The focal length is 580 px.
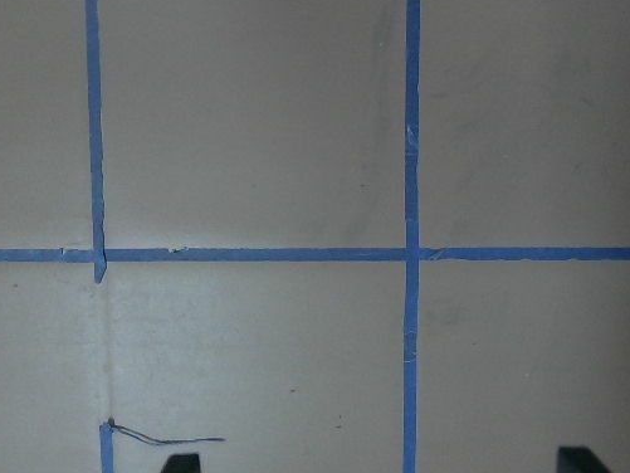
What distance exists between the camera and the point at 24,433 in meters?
0.48

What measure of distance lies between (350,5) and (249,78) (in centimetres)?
9.2

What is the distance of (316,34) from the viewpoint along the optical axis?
0.44 meters

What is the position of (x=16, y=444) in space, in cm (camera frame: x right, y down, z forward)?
(-24.5, 17.2, 48.3)

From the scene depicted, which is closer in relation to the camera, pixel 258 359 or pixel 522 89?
pixel 522 89

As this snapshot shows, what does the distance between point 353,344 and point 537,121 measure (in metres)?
0.22

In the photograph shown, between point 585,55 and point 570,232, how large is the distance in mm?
131

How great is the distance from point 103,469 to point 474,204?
368 millimetres

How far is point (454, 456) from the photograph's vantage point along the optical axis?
0.46 meters

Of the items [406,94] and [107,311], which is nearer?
[406,94]

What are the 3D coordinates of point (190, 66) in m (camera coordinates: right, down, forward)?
(-0.094, -0.129, 0.450)

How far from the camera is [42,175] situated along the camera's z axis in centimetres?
46.4

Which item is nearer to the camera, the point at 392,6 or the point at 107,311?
the point at 392,6

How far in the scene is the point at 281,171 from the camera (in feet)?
1.48

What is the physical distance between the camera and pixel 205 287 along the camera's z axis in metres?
0.46

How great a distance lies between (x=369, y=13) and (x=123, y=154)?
8.45 inches

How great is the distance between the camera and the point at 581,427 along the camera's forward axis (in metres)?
0.45

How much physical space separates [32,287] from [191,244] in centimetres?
13.4

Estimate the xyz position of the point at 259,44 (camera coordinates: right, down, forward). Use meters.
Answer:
(-0.041, -0.144, 0.445)

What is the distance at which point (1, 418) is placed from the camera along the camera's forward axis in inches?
18.99

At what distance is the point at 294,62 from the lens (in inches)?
17.49
